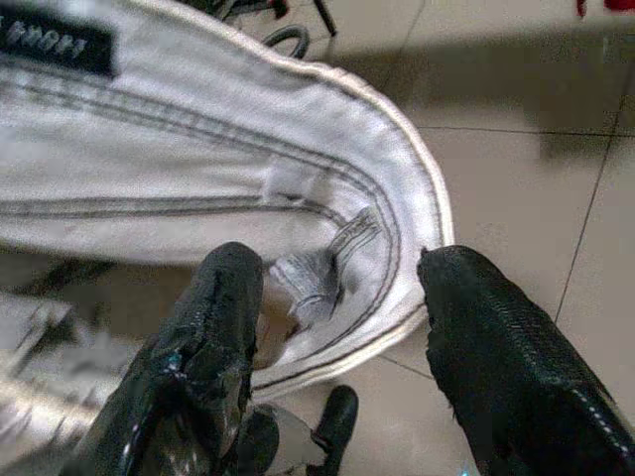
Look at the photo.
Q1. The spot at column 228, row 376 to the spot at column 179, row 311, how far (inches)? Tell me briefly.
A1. It comes to 0.6 inches.

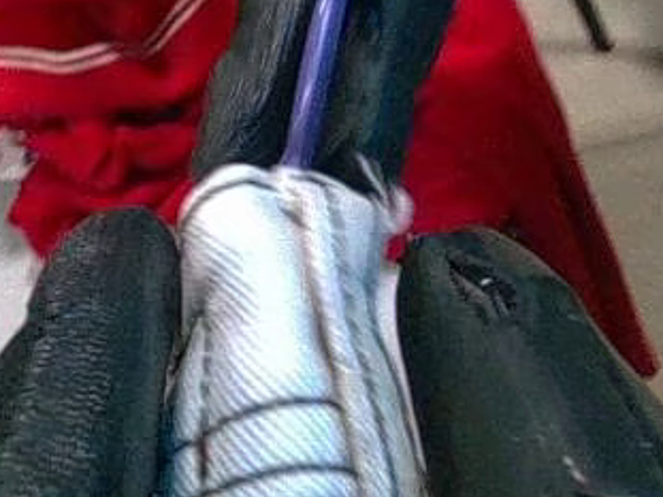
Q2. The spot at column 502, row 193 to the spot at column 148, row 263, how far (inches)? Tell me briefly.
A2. It comes to 12.3 inches.

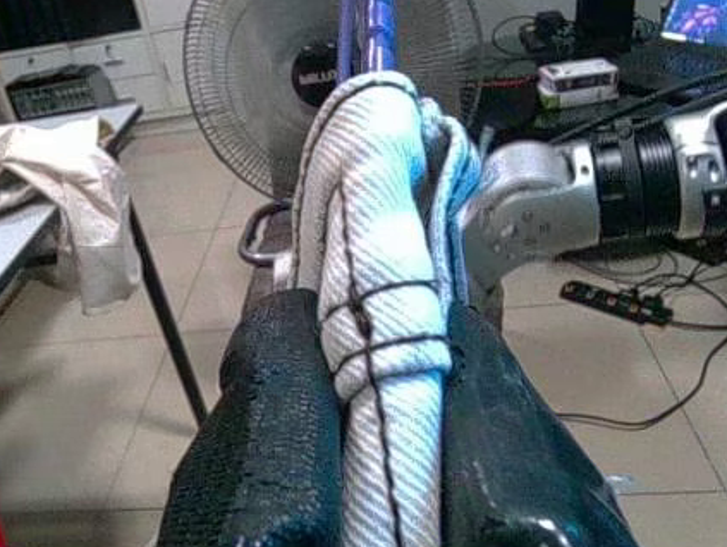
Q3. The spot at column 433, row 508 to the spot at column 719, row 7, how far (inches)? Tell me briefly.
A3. It comes to 69.7 inches.

